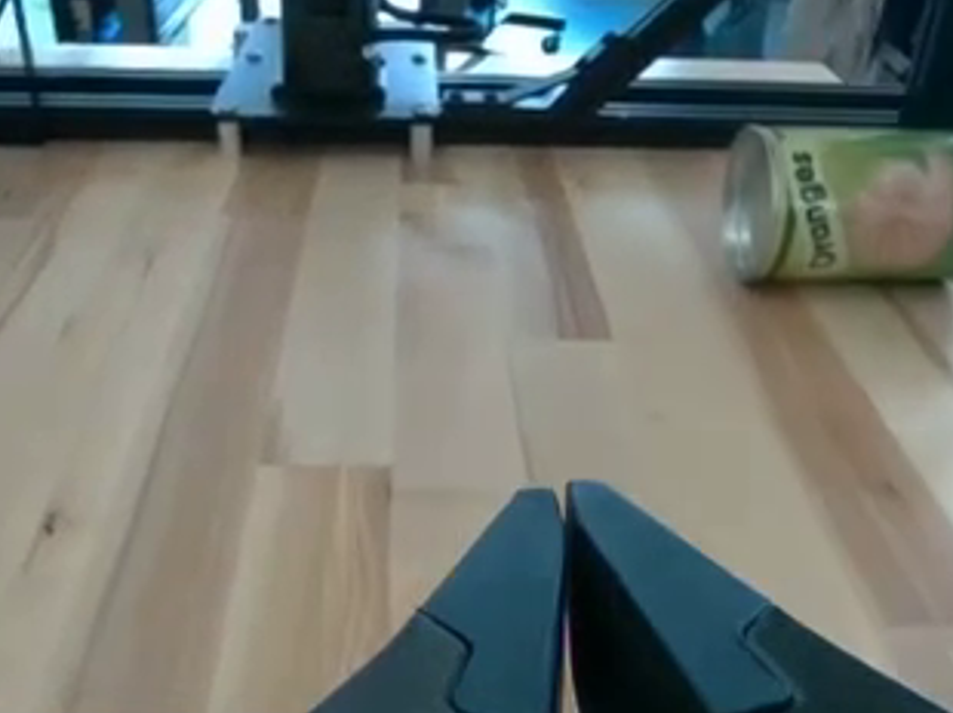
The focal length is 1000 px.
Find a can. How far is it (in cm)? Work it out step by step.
Position in the image: (856, 204)
Opposite edges: (862, 130), (862, 278)
Size in pixels = 278 − 130 = 148 px
Real size ≈ 6.2 cm
Depth = focal length × real size / size in pixels = 1000 × 6.2 / 148 = 41.9 cm
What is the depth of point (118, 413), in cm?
34.4
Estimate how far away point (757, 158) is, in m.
0.432
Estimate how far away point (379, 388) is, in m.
0.363
